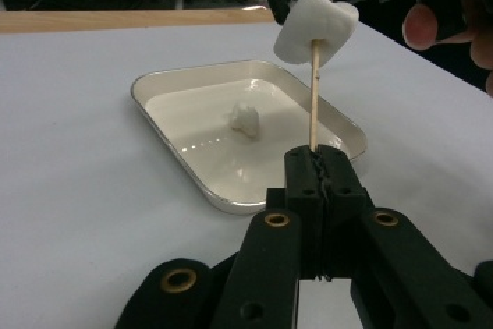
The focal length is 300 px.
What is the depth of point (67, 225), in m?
0.16
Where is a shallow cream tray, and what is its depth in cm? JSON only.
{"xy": [187, 98], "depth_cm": 25.7}
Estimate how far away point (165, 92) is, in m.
0.25
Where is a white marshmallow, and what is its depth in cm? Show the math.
Pixel: (244, 119)
Edge pixels: (240, 130), (251, 106)
Span in the image = sqrt((251 - 240)^2 + (130 - 106)^2) = 26 px
Real span: about 2.2 cm
Distance from the camera = focal length * real span / span in the image = 300 * 2.2 / 26 = 25.4 cm
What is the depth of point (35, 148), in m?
0.18
